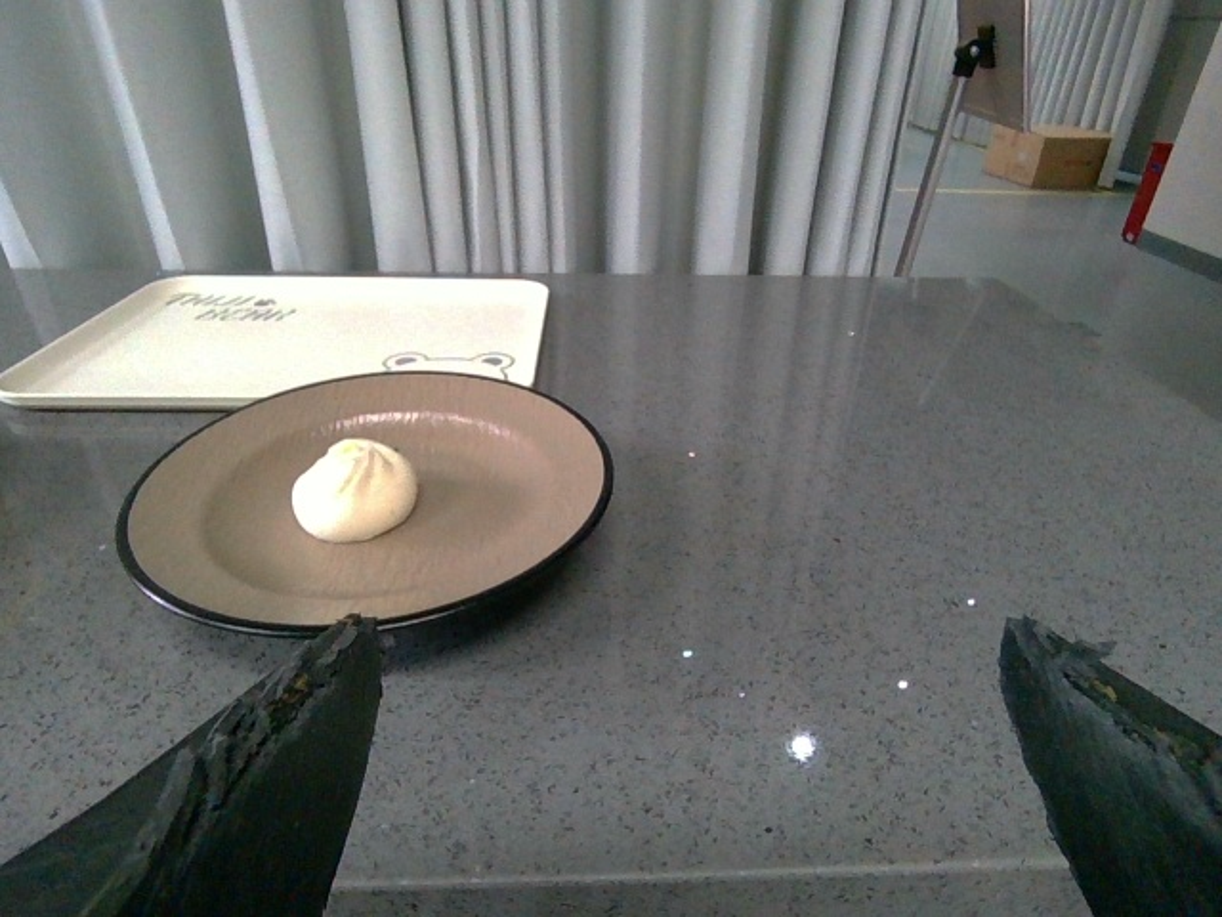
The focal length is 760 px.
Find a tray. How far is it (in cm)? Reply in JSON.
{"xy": [188, 342], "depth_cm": 62.8}
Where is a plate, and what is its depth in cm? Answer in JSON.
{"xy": [510, 467], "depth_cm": 41.1}
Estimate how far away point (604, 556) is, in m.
0.389
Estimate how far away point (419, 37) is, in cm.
68.8
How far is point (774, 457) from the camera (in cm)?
47.8
